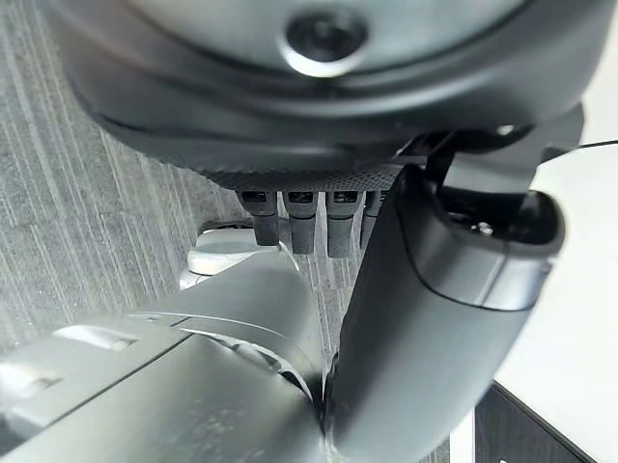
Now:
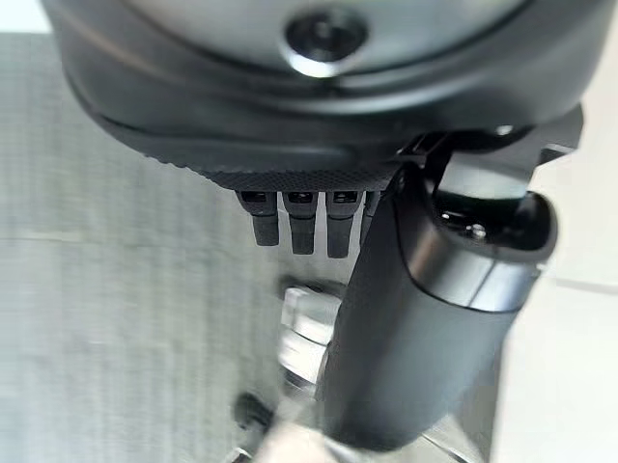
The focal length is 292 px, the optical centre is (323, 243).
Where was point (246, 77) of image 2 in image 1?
on the gripper
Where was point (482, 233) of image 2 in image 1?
on the gripper
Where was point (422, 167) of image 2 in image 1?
on the gripper
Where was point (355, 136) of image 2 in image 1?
on the gripper
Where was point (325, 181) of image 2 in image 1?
on the gripper
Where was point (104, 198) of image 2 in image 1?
out of view
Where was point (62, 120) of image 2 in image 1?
out of view
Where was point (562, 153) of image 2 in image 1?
on the gripper
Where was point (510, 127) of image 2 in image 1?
on the gripper
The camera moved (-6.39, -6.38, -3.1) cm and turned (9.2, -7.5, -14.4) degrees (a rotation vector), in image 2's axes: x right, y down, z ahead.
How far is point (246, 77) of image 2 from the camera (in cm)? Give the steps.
Match in image 1: it moves with the camera, so can't triangulate
Depth: about 4.6 cm
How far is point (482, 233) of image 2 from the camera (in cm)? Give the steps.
Match in image 1: it moves with the camera, so can't triangulate
Depth: about 5.4 cm
